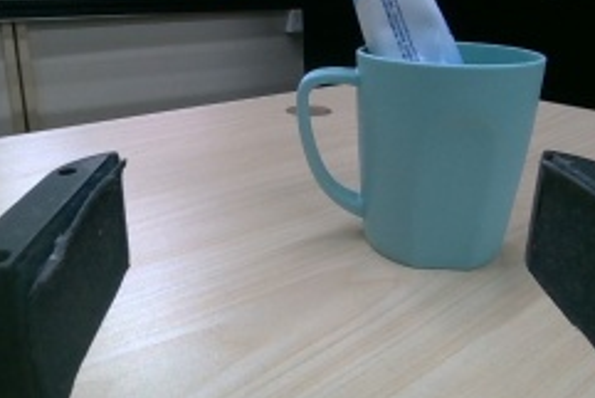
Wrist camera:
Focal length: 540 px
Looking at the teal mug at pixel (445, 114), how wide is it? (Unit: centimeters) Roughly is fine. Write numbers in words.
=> eleven centimetres
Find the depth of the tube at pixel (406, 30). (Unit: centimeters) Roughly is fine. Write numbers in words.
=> twenty-six centimetres
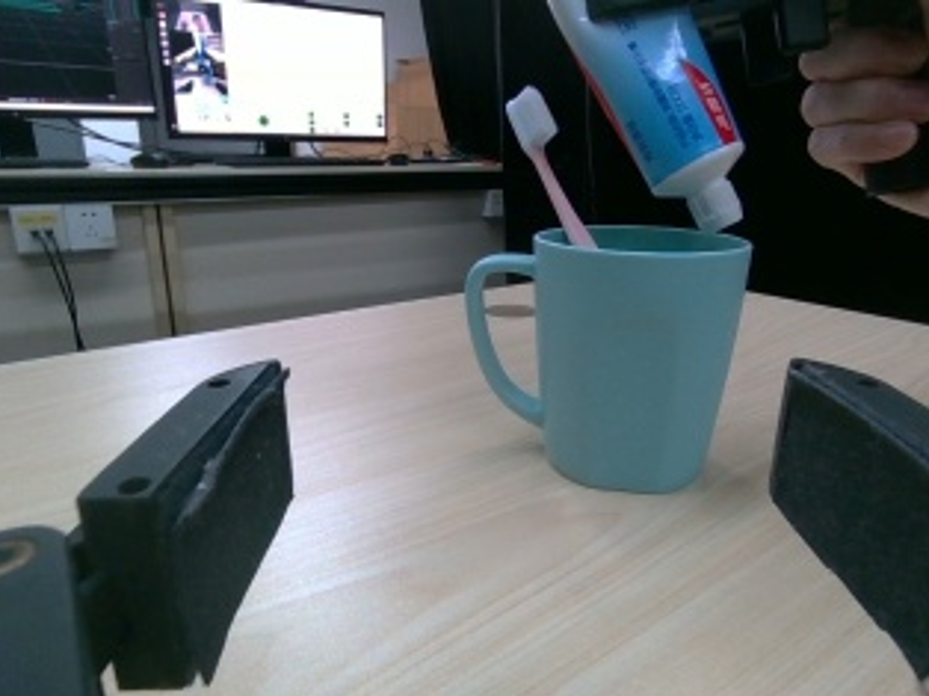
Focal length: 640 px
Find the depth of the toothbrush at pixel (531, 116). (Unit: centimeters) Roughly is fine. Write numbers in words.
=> twenty-nine centimetres
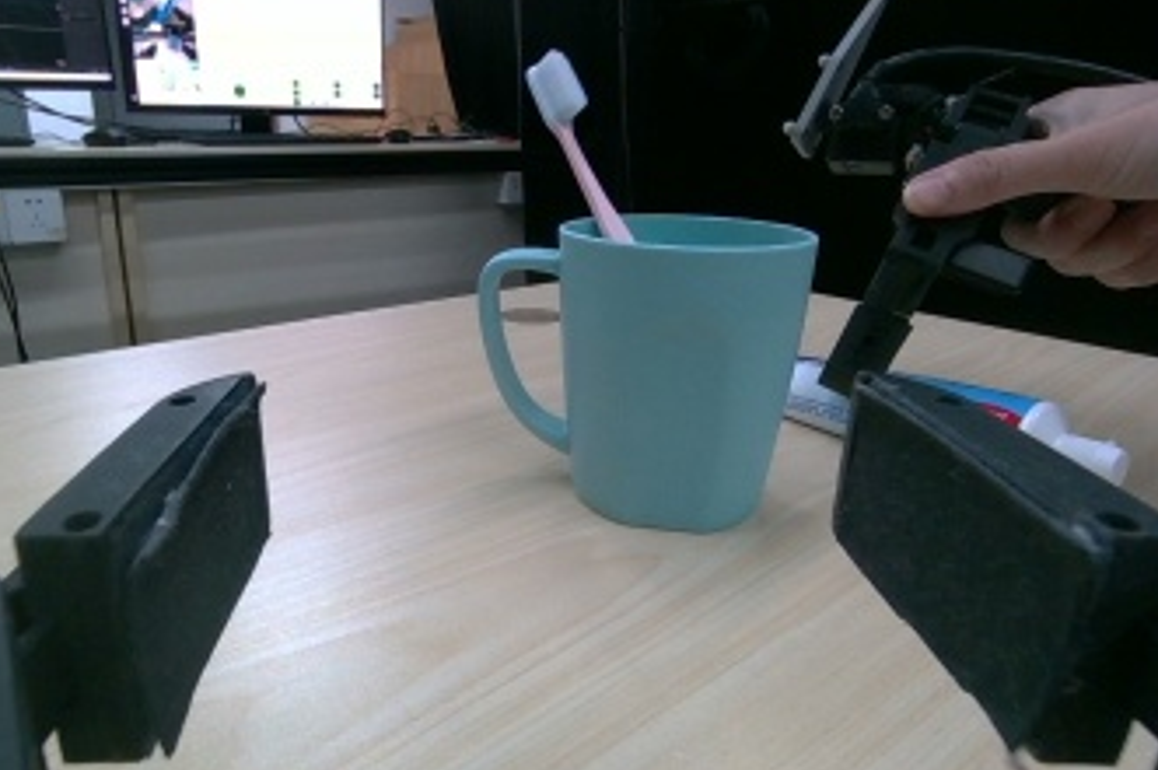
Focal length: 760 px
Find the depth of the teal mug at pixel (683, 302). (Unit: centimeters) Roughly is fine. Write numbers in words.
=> twenty-three centimetres
